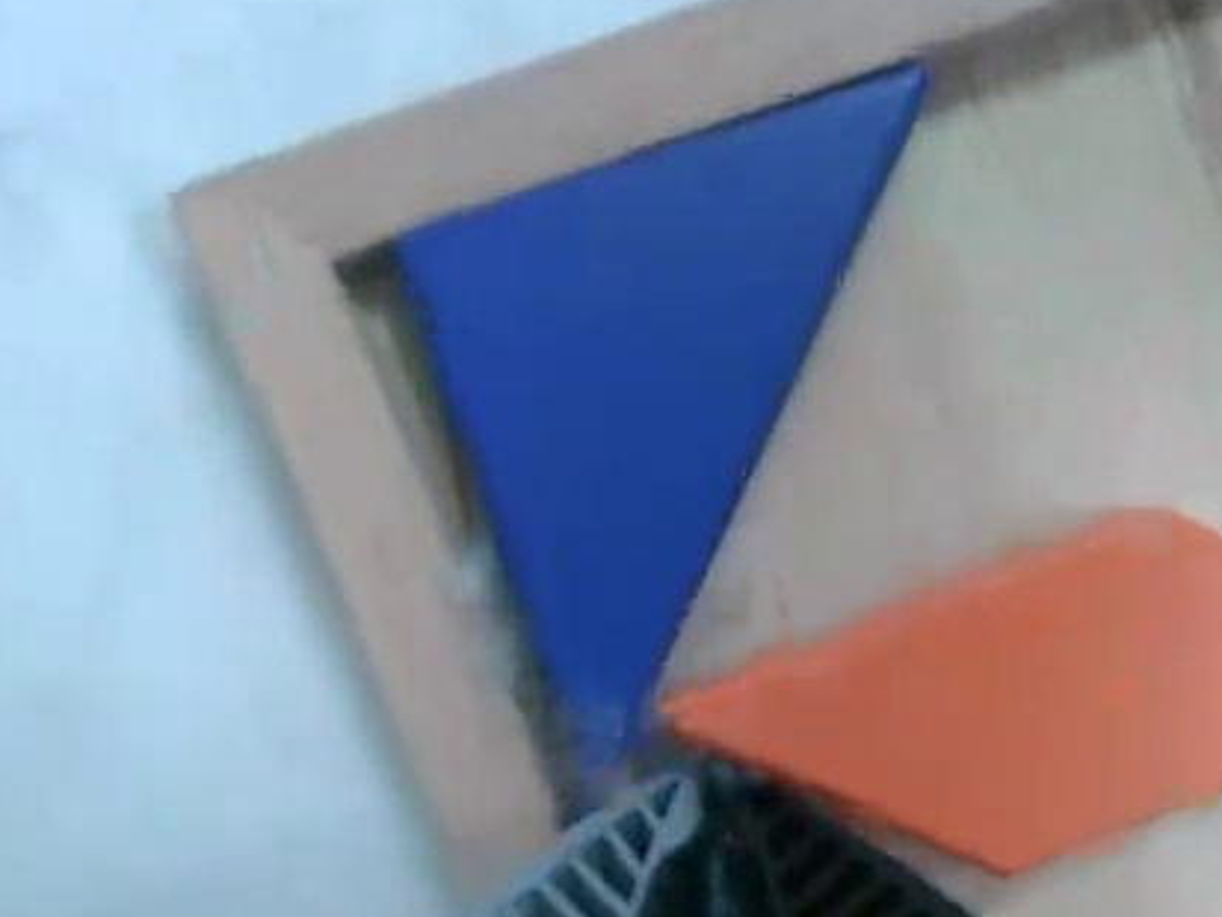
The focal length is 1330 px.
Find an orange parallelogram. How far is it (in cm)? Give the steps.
Location: (1078, 684)
Edge pixels: (1013, 552), (1126, 832)
Span in pixels = sqrt((1126 - 1013)**2 + (832 - 552)**2) = 302 px
True span ~ 3.0 cm
Distance = focal length * true span / span in pixels = 1330 * 3.0 / 302 = 13.2 cm
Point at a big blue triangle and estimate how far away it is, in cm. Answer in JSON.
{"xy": [634, 368], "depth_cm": 12.7}
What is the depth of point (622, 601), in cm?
12.9
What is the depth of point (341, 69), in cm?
12.6
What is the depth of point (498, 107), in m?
0.126
